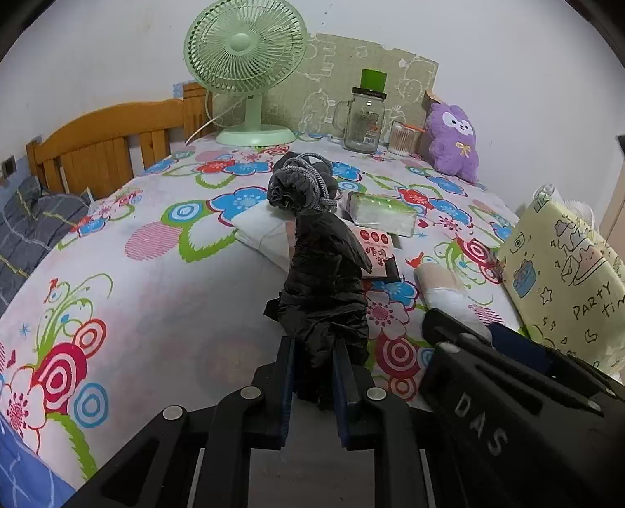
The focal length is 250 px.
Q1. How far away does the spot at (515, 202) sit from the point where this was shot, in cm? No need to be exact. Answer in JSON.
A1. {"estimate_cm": 66}

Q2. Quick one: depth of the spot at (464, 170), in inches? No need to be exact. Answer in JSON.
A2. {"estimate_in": 19}

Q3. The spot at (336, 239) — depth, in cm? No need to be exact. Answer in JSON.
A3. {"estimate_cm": 13}

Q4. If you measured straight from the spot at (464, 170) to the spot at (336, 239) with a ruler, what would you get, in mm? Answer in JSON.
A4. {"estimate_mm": 528}

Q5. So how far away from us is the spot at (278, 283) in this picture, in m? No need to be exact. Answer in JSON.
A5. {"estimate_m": 0.17}

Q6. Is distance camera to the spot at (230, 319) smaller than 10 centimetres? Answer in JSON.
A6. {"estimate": false}

